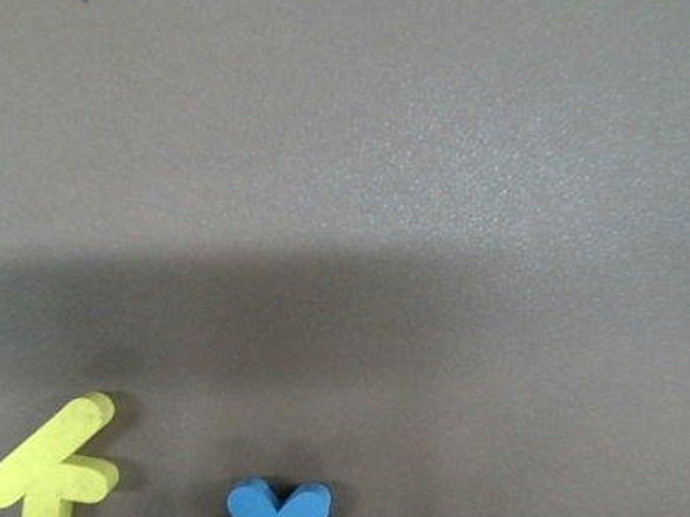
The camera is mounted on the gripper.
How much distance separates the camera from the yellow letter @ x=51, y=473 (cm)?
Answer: Approx. 14.8 centimeters.
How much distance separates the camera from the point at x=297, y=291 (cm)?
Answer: Approx. 15.4 centimeters.
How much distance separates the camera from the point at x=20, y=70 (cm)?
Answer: Approx. 15.5 centimeters.
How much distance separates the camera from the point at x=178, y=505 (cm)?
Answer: Approx. 15.4 centimeters.
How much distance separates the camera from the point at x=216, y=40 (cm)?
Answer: Approx. 15.4 centimeters.
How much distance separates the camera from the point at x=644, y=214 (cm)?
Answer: Approx. 15.4 centimeters.
